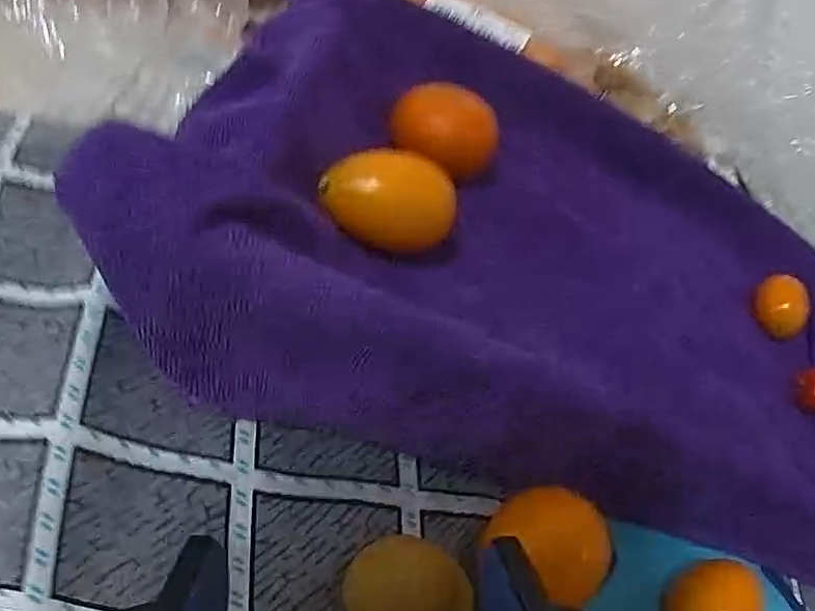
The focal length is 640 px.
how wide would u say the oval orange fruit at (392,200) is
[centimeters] roughly 4 centimeters
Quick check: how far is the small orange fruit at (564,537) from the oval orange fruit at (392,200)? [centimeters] roughly 11 centimeters
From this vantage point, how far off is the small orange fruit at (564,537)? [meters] roughly 0.14 meters
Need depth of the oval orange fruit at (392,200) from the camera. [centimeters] roughly 18 centimeters
